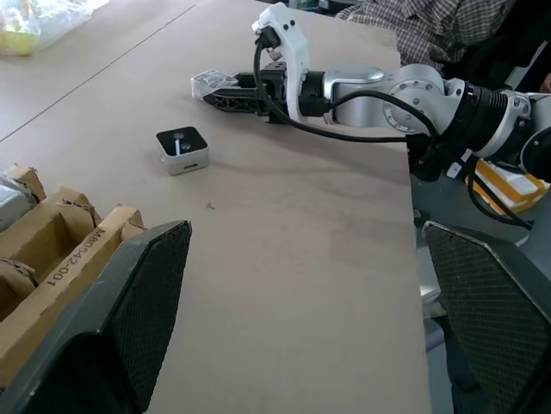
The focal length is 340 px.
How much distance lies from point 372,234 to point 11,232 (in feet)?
0.83

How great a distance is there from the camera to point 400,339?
0.22m

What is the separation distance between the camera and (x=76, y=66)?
402 millimetres

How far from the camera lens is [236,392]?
18.5 cm

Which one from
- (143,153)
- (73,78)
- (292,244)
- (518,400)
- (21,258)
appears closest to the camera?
(518,400)

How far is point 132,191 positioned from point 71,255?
0.303ft

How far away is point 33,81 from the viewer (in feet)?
1.21

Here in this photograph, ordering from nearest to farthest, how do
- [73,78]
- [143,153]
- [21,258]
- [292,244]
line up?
1. [21,258]
2. [292,244]
3. [143,153]
4. [73,78]

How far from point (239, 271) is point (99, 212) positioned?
0.391ft

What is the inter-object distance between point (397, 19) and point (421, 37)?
9.7 cm

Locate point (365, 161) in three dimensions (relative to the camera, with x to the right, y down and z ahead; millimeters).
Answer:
(93, -48, 351)

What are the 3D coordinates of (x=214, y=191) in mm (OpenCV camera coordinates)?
(-53, -15, 295)

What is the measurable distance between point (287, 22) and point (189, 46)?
8.79 inches

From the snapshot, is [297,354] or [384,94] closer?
[297,354]

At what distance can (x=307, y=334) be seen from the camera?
0.21 m

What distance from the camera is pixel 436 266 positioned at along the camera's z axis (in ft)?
0.31

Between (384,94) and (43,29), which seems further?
(43,29)

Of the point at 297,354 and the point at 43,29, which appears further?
the point at 43,29

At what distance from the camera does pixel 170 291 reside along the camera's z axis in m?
0.09

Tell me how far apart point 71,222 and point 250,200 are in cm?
13.5

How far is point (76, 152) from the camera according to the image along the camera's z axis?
0.985ft

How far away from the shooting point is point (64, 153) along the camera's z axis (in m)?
0.30

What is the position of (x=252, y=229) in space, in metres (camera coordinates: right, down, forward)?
(-0.018, 0.017, 0.270)
